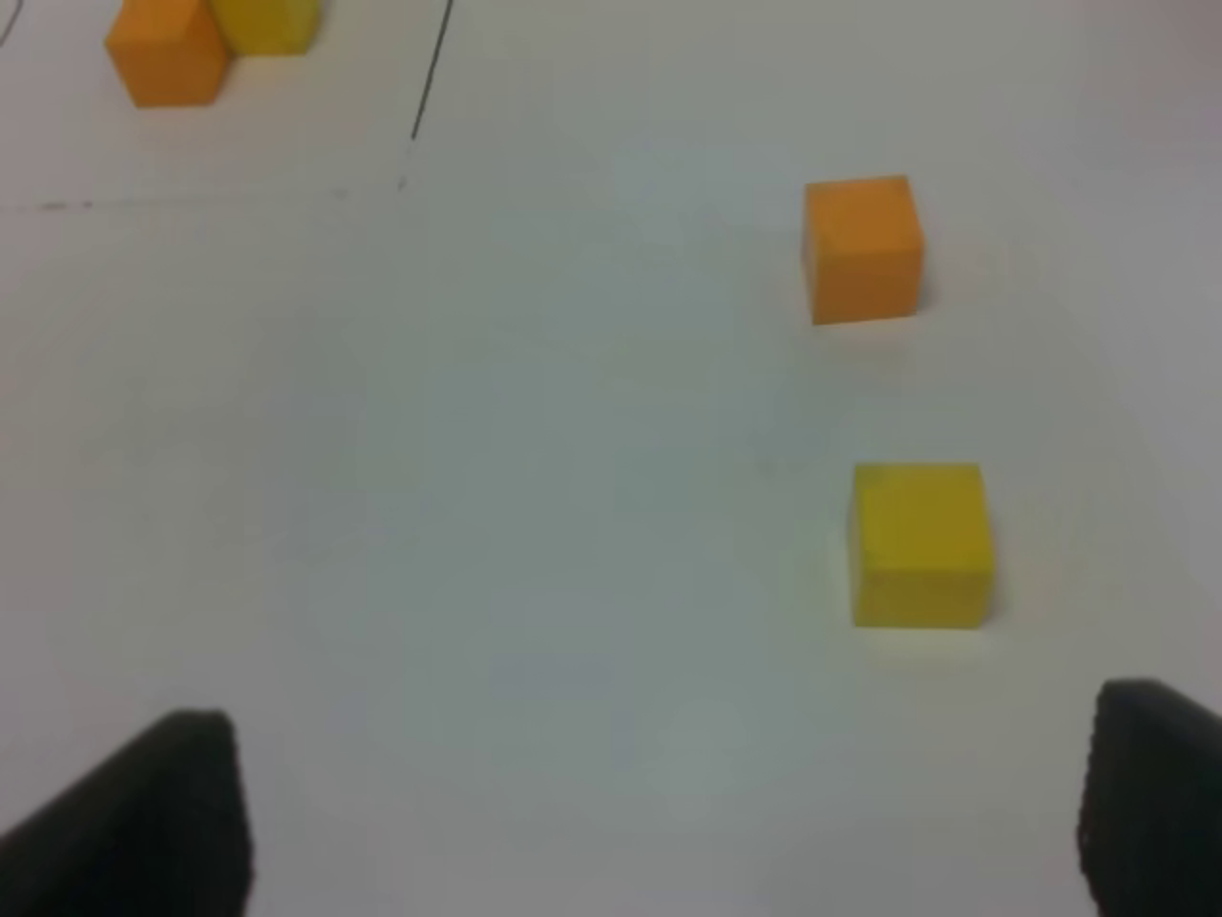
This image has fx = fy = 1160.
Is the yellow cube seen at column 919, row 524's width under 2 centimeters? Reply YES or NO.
NO

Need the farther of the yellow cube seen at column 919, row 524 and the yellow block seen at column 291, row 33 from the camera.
yellow block

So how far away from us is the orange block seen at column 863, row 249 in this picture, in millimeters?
420

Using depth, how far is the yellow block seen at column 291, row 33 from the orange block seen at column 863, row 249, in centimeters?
30.7

